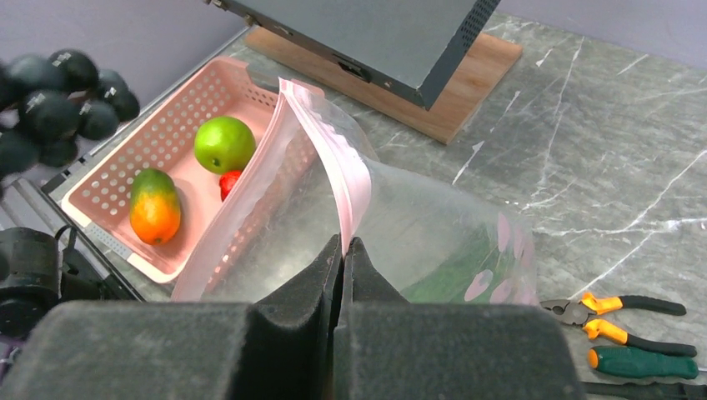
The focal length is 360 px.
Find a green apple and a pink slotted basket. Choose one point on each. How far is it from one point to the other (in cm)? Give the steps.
Green apple: pixel (224, 141), depth ≈ 46.5 cm
Pink slotted basket: pixel (219, 92), depth ≈ 56.0 cm
Offset in the image plane ≈ 10.1 cm
Depth offset = 56.0 - 46.5 = 9.5 cm
Distance = sqrt(offset in the image plane^2 + depth offset^2) = sqrt(10.1^2 + 9.5^2) = 13.9 cm
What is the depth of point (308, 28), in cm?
29.7
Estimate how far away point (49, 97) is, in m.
0.127
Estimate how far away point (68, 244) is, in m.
0.490
